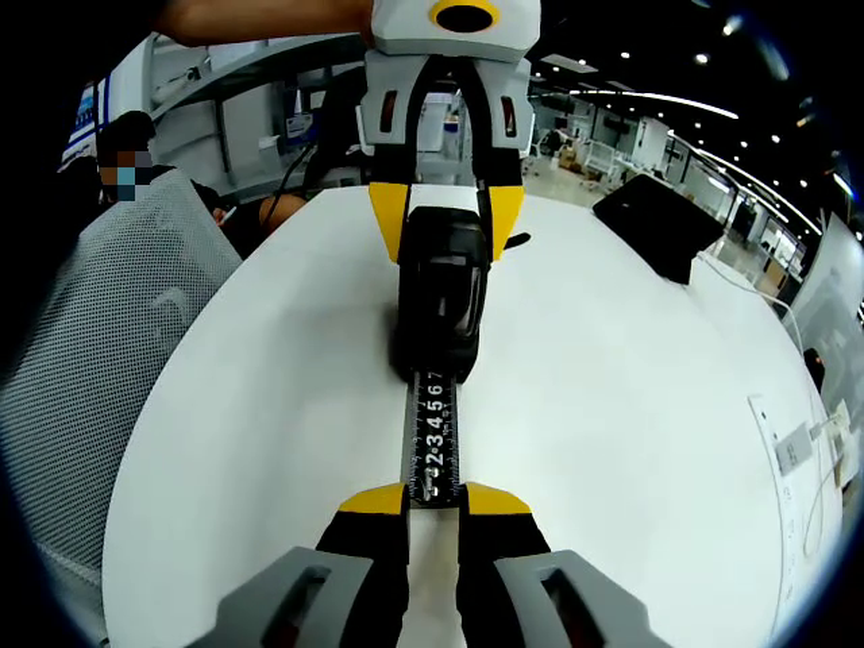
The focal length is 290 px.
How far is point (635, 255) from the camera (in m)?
0.344
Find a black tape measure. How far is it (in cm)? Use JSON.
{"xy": [434, 478], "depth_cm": 12.1}
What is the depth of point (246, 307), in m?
0.218
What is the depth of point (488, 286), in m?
0.248
